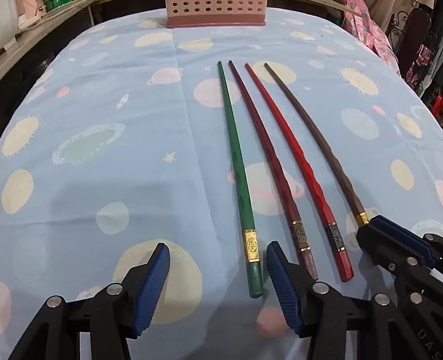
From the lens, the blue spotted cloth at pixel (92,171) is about 15.3cm away.
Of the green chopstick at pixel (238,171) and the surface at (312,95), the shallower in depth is the green chopstick at pixel (238,171).
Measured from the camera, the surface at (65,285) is 10.6cm away.
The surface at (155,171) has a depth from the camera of 15.6cm.
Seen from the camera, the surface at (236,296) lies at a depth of 11.3cm.
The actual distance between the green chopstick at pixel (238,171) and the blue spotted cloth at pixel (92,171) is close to 11.5cm.
